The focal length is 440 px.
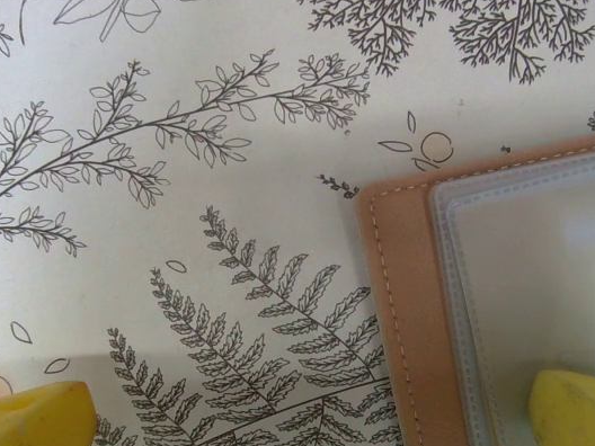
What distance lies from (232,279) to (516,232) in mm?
65

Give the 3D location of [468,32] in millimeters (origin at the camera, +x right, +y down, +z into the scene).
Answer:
(40, -45, 104)

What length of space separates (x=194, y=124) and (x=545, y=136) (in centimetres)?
8.3

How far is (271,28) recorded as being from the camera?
0.350 ft

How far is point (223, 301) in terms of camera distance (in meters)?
0.10

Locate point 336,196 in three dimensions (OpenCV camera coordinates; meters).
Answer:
(0.009, -0.006, 0.104)

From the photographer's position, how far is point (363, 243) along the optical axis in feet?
0.34

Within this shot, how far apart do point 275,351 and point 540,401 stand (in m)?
0.06

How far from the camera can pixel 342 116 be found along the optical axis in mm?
105

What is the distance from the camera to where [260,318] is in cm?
10.5

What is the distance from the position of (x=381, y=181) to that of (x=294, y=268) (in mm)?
29

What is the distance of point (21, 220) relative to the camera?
0.357ft

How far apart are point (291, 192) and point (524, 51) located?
0.06 m

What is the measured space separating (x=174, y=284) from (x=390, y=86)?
0.07m

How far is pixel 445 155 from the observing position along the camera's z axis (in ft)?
0.34

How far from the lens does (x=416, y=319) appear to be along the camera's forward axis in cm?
9.5

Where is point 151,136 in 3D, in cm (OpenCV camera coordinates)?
(-3.5, -2.1, 10.8)

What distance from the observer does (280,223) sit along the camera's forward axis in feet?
0.34
